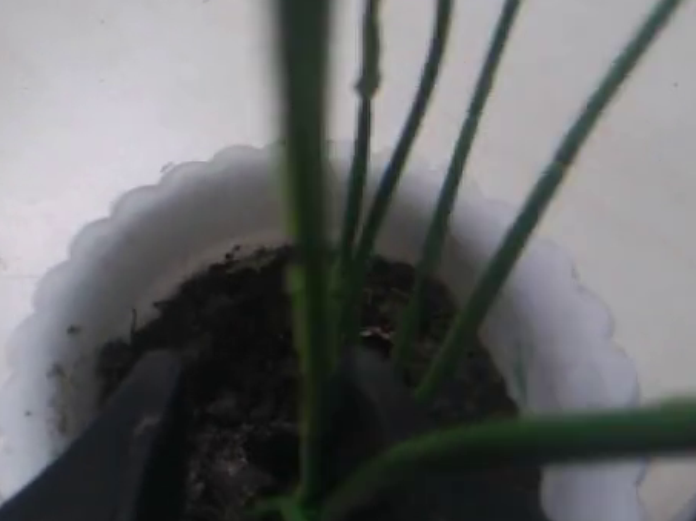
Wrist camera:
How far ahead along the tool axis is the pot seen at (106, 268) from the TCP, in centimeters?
5.6 centimeters forward.
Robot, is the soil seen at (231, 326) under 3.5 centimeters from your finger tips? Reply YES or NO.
NO
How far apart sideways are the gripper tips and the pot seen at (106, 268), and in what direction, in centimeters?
Best guess: 3.5 centimeters left.
